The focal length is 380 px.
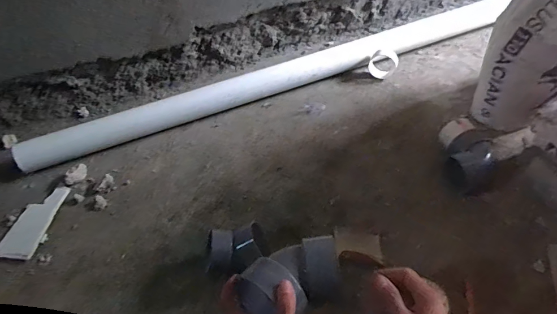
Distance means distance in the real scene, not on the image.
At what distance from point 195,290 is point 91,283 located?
28.8cm

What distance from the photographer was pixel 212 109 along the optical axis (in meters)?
1.28

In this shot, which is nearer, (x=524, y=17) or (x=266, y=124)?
(x=524, y=17)

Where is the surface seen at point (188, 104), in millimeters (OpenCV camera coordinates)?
(-292, -170, 1239)

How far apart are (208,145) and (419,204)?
0.64 m

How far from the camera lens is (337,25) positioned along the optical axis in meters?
1.55

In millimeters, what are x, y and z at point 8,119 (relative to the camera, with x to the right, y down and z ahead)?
(-936, -131, 1320)

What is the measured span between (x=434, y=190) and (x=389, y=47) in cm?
65.6

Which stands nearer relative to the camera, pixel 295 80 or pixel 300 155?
pixel 300 155

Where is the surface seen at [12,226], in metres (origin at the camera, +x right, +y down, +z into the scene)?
(-0.729, 0.189, 1.047)

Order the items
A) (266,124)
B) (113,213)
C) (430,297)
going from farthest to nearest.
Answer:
(266,124)
(113,213)
(430,297)

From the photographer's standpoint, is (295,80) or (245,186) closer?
(245,186)

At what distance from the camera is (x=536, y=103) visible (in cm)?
109.1

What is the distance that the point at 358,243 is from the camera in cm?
89.9

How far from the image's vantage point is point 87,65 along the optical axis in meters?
1.24

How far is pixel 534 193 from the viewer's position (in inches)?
38.69

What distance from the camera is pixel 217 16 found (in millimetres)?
1327

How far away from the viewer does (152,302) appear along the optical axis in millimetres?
888

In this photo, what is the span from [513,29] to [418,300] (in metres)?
0.85

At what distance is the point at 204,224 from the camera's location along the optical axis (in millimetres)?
986

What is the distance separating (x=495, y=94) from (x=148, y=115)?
102.4 cm

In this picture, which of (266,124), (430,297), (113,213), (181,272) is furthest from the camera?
(266,124)

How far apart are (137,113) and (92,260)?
454 millimetres
